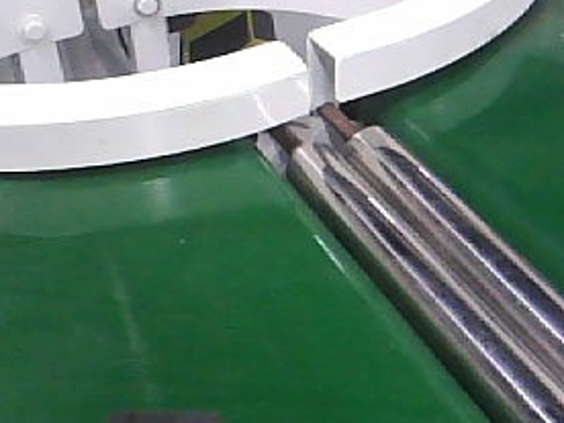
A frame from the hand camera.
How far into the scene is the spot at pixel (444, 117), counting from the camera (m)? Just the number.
0.61

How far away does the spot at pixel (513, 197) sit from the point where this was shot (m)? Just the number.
0.55

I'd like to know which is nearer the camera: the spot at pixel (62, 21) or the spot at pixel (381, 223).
spot at pixel (381, 223)

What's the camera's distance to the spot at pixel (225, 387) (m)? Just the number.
0.45

